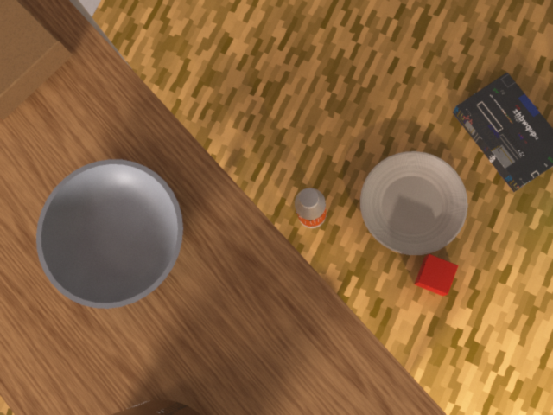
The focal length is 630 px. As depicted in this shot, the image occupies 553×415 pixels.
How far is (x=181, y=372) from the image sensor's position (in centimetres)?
36.0

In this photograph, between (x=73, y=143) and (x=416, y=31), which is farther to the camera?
(x=416, y=31)

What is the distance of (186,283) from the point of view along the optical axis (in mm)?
370

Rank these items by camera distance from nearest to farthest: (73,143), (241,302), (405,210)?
(241,302) < (73,143) < (405,210)

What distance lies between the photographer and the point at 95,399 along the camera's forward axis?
0.36m

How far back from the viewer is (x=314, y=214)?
1009mm

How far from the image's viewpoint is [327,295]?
14.21 inches

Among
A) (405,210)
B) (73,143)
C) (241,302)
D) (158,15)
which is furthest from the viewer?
(158,15)

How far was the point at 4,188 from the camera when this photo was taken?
0.39 metres

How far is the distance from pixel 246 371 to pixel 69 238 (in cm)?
13.2

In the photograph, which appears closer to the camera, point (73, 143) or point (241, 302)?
point (241, 302)

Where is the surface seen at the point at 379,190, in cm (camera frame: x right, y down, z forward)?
(18.3, -3.0, 110.9)

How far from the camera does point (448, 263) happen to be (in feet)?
3.38

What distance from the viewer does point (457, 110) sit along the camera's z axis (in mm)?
1103

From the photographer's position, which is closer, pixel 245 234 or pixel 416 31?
pixel 245 234

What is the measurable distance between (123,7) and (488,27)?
27.56 inches

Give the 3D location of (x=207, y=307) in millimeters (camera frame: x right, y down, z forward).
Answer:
(-40, 58, 366)

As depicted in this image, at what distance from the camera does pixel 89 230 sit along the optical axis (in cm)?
37.7

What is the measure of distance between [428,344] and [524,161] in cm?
35.2

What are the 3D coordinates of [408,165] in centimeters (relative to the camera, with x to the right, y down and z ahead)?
(23.3, -7.4, 110.8)

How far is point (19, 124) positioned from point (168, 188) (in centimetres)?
11.5

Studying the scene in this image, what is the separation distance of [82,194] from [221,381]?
0.453ft

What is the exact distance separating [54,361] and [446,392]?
82.0 cm
